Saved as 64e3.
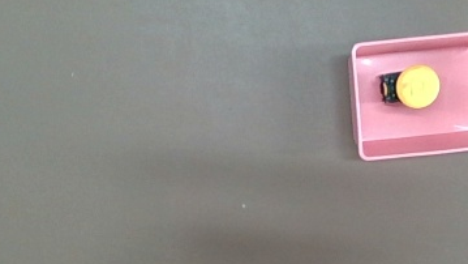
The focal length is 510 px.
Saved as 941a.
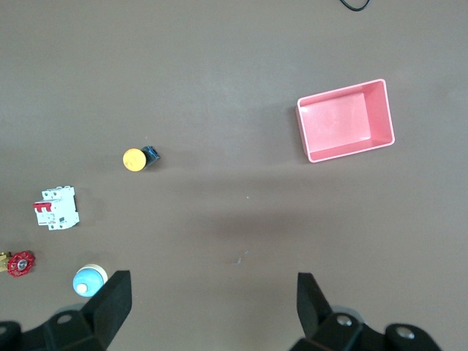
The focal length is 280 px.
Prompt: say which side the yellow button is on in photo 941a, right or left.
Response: left

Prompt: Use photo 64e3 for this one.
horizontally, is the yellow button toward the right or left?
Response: right

